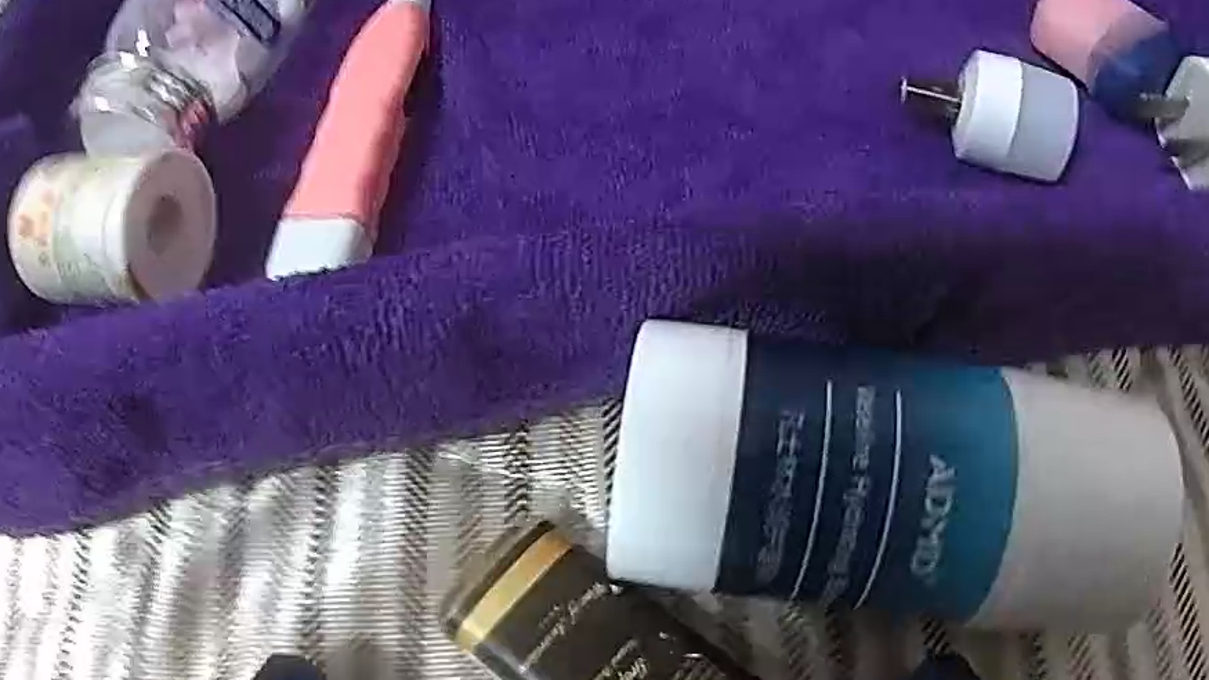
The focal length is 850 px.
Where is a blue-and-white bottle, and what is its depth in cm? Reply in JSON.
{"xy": [904, 489], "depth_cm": 9.5}
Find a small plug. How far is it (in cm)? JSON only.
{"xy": [1013, 116], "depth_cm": 13.8}
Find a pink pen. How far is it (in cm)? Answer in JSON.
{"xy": [355, 131], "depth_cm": 14.6}
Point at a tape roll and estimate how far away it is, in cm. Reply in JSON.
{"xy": [113, 228], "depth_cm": 12.1}
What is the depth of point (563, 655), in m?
0.110
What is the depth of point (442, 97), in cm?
16.3
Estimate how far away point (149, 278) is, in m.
0.129
